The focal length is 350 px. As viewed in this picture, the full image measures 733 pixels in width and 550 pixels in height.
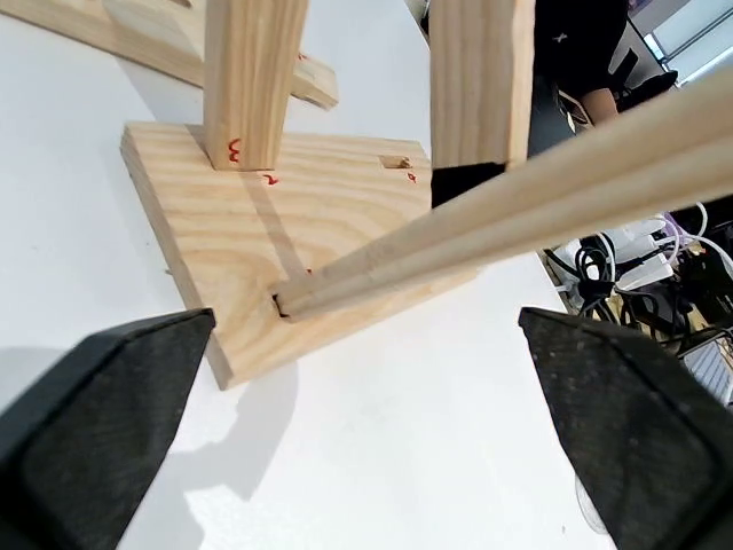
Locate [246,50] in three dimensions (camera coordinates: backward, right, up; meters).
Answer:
(-0.155, -0.053, 0.109)

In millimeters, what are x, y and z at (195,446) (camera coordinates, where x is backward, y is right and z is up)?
(-149, -73, -65)

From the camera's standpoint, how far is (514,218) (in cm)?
8.5

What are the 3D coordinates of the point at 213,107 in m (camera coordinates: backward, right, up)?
(-0.168, -0.073, 0.090)

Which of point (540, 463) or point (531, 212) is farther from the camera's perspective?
point (540, 463)

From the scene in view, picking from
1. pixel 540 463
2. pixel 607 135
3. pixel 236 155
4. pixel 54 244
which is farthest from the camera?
pixel 540 463

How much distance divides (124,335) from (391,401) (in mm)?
171

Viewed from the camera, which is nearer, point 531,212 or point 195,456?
point 531,212

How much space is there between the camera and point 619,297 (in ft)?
1.789

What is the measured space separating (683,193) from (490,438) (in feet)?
0.751

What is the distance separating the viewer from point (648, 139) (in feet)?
0.206

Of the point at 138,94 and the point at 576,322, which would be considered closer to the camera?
the point at 576,322

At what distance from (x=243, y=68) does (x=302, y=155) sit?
0.224 ft

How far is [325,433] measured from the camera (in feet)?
0.601

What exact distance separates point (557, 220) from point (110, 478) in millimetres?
102

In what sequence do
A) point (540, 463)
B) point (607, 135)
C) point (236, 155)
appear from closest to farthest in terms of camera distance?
point (607, 135), point (236, 155), point (540, 463)

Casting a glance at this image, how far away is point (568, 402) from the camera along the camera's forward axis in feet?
0.251

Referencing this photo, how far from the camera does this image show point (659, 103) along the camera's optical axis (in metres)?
0.062

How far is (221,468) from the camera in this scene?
152mm

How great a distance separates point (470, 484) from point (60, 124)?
0.305 metres

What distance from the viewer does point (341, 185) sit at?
23.2 cm

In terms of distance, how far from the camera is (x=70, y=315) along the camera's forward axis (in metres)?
0.140

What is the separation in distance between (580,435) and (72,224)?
0.202m
